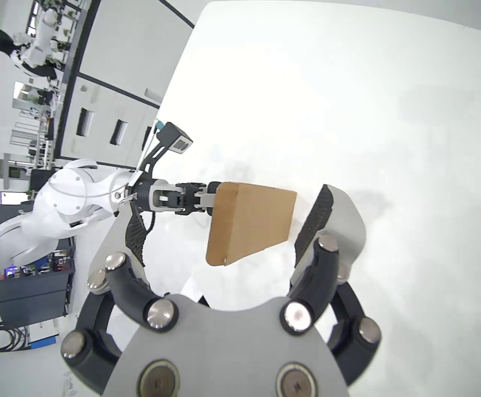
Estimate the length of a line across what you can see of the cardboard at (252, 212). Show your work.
Actual size: about 7.5 cm
Edges: (246, 255), (257, 185)
Size in the image = sqrt((257 - 246)^2 + (255 - 185)^2) = 71 px
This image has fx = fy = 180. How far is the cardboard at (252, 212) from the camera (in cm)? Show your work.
Distance from the camera = focal length * actual size / size in the image = 180 * 7.5 / 71 = 19.0 cm
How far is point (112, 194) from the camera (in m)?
0.278
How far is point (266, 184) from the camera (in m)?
0.324
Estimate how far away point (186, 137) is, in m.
0.296
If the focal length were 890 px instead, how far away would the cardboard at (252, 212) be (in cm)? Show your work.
Distance from the camera = focal length * actual size / size in the image = 890 * 7.5 / 71 = 94.0 cm
